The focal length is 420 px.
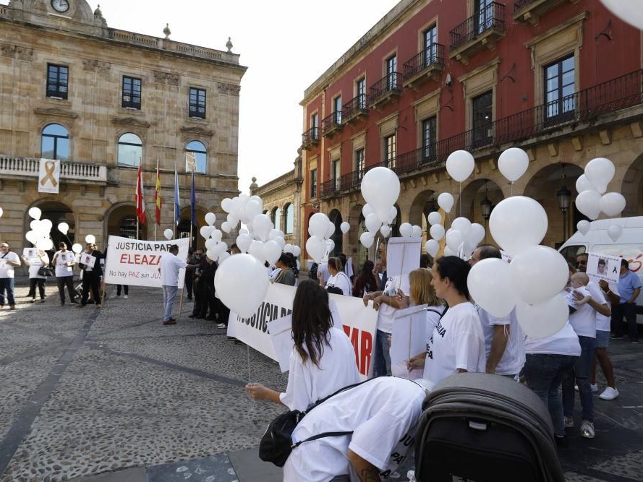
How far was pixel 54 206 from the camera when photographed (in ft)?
79.5

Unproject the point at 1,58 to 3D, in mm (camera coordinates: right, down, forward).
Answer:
(-16635, -9461, 21366)

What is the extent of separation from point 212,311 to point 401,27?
16.4 meters

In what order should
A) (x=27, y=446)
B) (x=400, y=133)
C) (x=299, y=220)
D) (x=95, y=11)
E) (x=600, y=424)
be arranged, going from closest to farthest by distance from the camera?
1. (x=27, y=446)
2. (x=600, y=424)
3. (x=400, y=133)
4. (x=95, y=11)
5. (x=299, y=220)

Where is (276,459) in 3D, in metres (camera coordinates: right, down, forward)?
(-0.19, 0.91, 1.76)

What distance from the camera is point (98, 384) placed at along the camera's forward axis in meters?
4.83

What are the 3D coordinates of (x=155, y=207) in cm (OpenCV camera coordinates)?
(-963, -192, 2409)

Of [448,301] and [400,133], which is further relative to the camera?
[400,133]

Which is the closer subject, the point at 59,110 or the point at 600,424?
the point at 600,424

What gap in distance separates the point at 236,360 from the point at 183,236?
74.8 ft

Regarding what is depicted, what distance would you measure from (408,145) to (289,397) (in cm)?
1824

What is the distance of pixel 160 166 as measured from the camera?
2460 centimetres

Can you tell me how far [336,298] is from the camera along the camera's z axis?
5.13 m

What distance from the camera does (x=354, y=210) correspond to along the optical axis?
73.8ft

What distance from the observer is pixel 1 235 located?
20832mm

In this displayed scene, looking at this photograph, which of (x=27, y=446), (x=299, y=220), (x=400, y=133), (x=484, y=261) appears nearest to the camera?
(x=484, y=261)

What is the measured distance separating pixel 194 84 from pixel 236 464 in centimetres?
2633

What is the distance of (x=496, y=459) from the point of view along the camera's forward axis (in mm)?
1386

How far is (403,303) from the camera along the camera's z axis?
415cm

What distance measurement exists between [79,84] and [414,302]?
1013 inches

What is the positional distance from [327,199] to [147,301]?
13819 millimetres

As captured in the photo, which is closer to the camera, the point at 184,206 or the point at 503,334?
the point at 503,334

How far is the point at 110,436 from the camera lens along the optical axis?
3491mm
